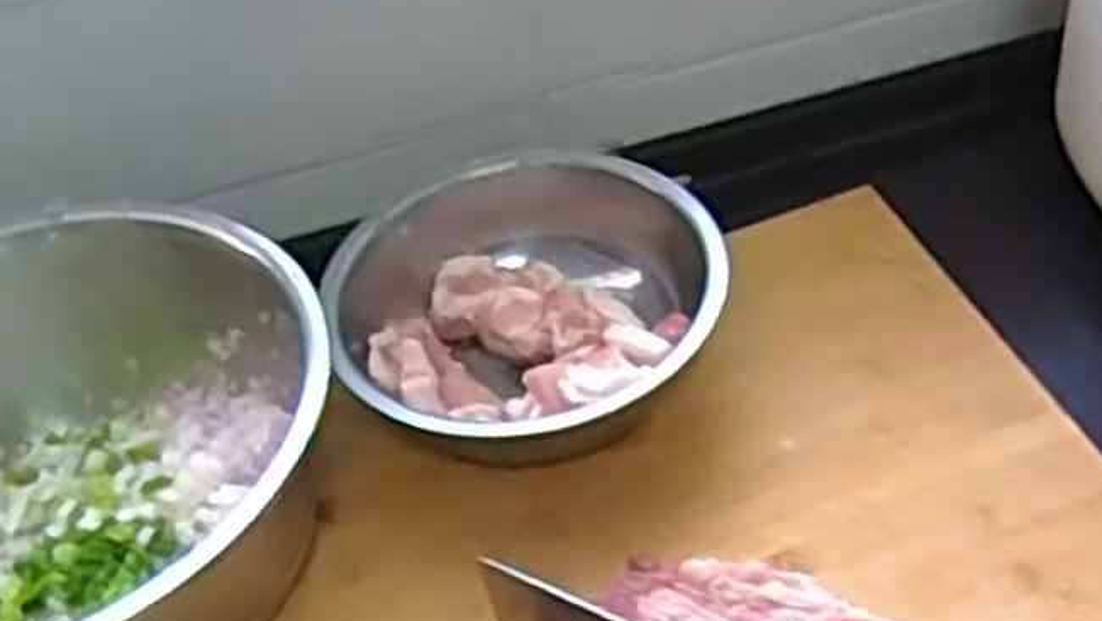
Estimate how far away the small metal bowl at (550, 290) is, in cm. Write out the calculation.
Edge pixels: (323, 298), (728, 298)
Physical span ≈ 21.5 cm
Apparent span = 728 - 323 = 405 px
Focal length ≈ 1290 px
Depth = focal length * physical span / apparent span = 1290 * 21.5 / 405 = 68.5 cm
